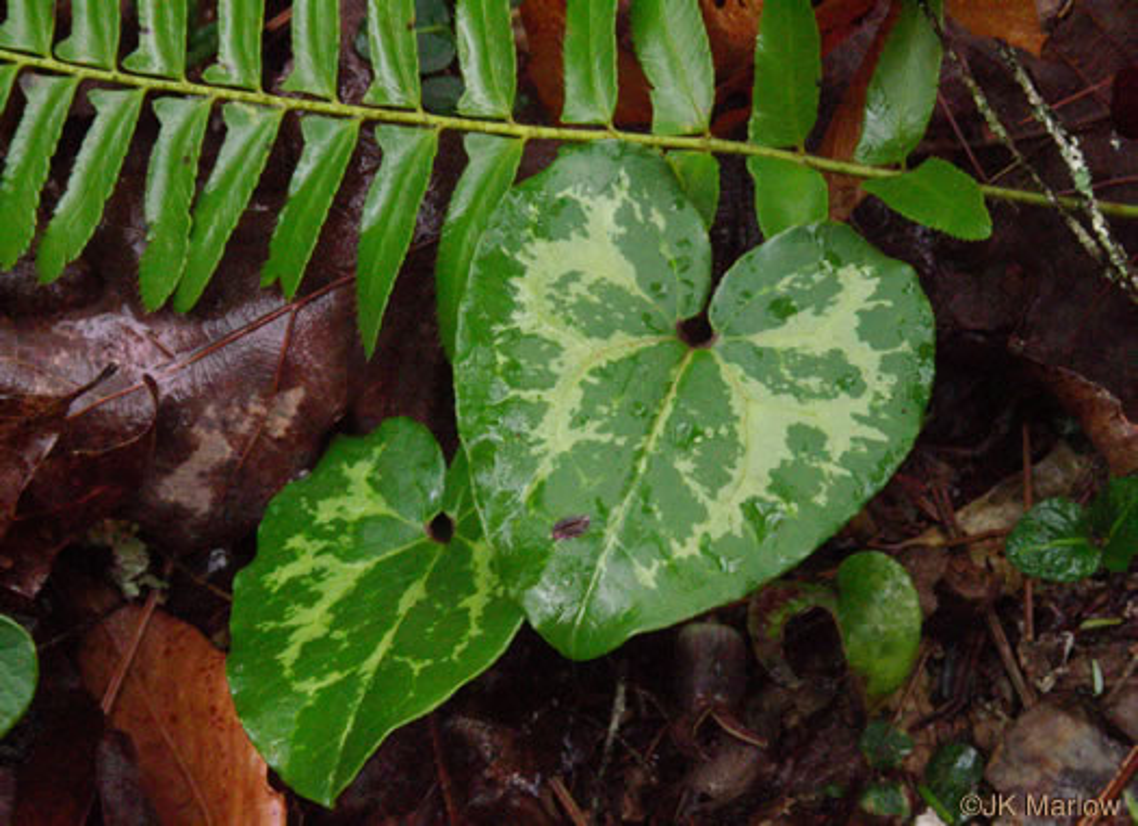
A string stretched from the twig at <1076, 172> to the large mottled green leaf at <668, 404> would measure 8.1 centimeters.
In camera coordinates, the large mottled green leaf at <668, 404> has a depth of 22.5 centimeters.
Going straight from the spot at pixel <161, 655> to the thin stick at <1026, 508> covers 17.2 centimeters.
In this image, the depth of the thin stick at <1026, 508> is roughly 27.1 centimeters.
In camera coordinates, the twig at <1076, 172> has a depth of 23.4 centimeters.
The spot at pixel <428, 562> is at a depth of 25.5 centimeters.
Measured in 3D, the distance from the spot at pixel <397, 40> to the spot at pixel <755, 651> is 13.3 centimeters.
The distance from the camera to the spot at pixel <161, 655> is 27.0 centimeters.
